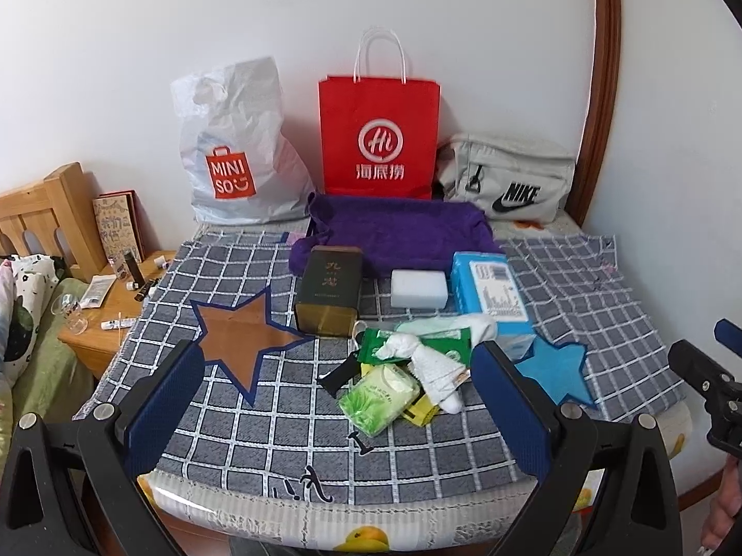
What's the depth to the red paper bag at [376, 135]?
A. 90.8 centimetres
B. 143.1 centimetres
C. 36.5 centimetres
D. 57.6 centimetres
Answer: D.
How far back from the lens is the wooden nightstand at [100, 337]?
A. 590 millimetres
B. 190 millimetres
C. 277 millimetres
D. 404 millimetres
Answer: A.
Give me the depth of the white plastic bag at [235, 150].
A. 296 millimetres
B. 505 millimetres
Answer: B.
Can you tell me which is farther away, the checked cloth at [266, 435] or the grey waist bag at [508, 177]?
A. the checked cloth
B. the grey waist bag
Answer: B.
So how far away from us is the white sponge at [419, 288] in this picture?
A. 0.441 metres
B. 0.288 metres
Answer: A.
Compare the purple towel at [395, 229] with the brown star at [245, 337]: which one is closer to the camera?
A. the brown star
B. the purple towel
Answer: A.
